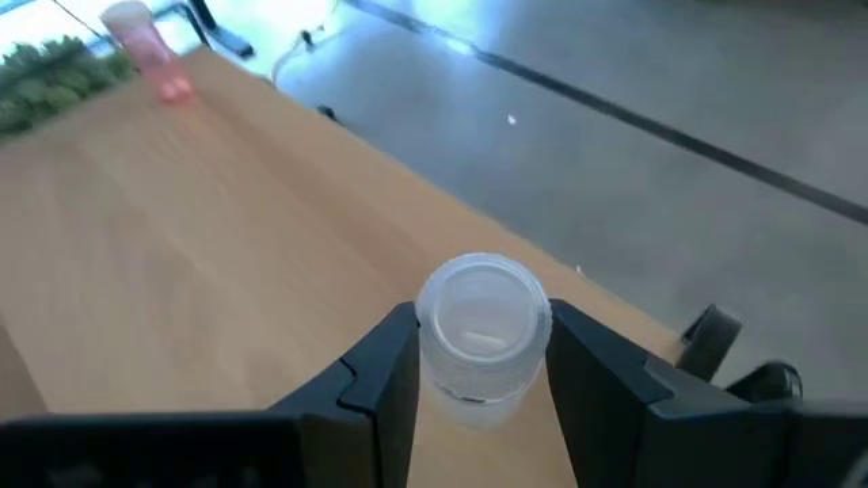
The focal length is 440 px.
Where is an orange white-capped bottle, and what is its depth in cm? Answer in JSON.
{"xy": [172, 87], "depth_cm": 29.9}
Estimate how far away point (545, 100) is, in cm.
171.4
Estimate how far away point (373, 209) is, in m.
0.227
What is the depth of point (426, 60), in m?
1.932
